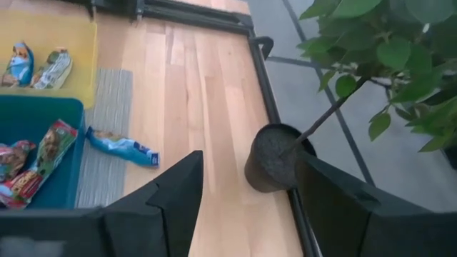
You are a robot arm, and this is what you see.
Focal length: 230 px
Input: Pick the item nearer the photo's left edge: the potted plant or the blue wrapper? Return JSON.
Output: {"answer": "the blue wrapper"}
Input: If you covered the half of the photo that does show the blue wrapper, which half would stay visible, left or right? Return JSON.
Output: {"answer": "right"}
